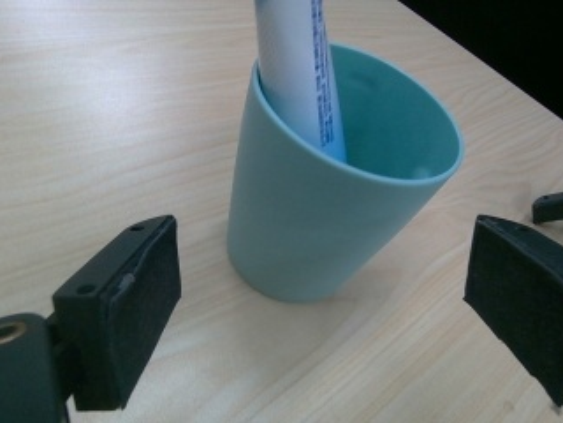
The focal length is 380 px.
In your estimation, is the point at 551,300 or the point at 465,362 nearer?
the point at 551,300

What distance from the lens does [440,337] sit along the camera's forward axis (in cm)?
21.0

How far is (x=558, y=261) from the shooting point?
0.073 meters

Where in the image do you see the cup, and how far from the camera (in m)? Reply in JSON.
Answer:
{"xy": [326, 185], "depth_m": 0.123}

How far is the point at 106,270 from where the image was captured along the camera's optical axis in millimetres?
71

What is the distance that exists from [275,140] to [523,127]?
40.7cm

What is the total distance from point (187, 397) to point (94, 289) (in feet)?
0.364

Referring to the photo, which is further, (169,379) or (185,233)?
(185,233)

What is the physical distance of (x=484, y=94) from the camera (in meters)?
0.447

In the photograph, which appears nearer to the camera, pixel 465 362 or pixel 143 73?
pixel 465 362

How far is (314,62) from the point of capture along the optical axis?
0.395 feet

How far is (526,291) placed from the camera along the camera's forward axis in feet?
0.250

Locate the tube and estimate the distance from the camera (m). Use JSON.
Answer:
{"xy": [305, 71], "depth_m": 0.121}

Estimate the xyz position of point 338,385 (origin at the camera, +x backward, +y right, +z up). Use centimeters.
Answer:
(-17.8, 2.7, -8.1)

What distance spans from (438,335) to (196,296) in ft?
0.442

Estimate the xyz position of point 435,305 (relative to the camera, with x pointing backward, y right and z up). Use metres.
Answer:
(-0.224, 0.091, -0.056)

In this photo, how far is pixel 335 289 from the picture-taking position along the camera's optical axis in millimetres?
202

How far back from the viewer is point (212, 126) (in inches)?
10.59

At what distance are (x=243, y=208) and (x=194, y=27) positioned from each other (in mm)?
256
